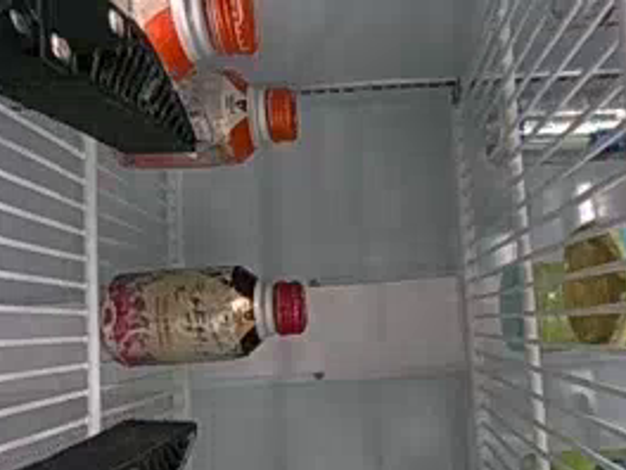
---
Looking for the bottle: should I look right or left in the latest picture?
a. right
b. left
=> b
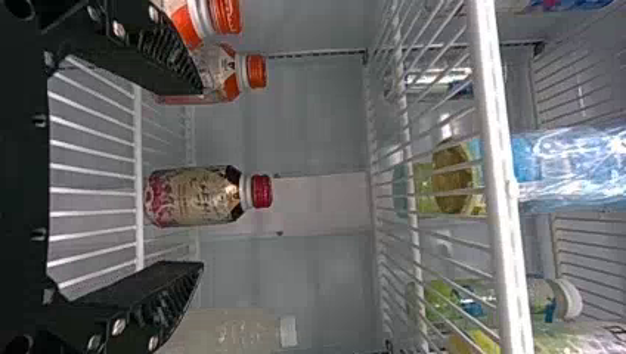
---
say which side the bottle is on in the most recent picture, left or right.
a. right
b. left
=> b
